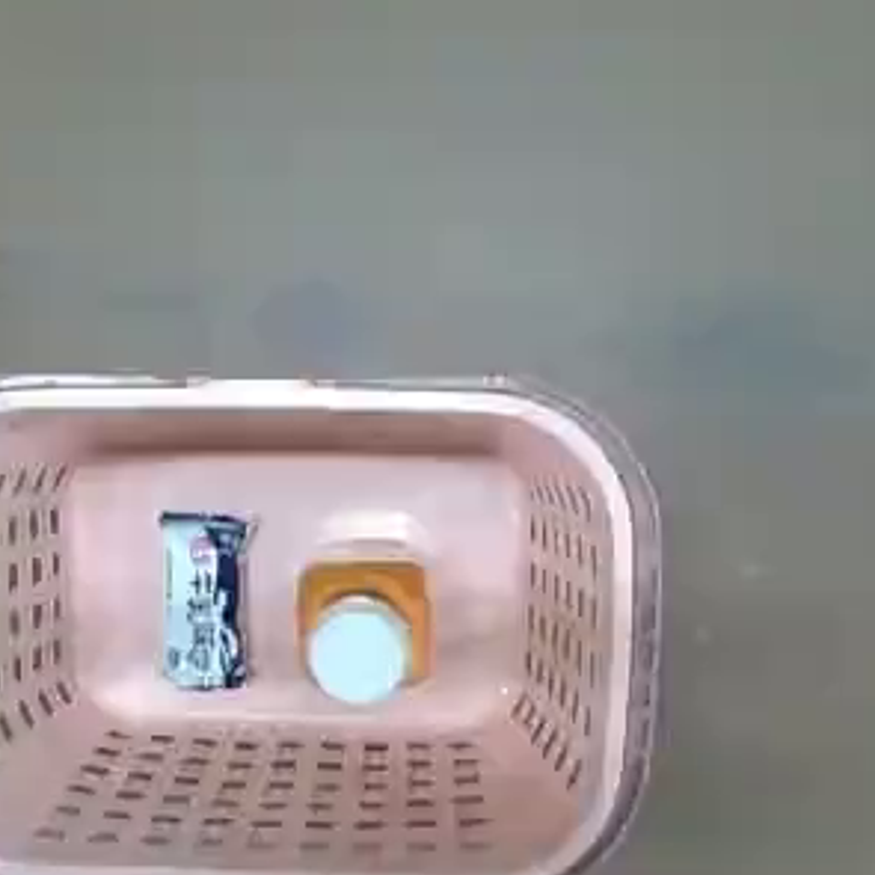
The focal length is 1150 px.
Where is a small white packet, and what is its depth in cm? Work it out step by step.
Pixel: (203, 603)
Edges: (206, 514), (206, 689)
Apparent size = 689 - 514 = 175 px
Physical size ≈ 8.9 cm
Distance from the camera = focal length × physical size / apparent size = 1150 × 8.9 / 175 = 58.5 cm
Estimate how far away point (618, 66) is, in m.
0.56
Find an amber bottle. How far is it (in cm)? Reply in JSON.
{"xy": [363, 639], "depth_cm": 43.7}
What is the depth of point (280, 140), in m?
0.57
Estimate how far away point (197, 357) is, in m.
0.59
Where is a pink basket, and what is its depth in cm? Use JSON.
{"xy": [253, 802], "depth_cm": 52.1}
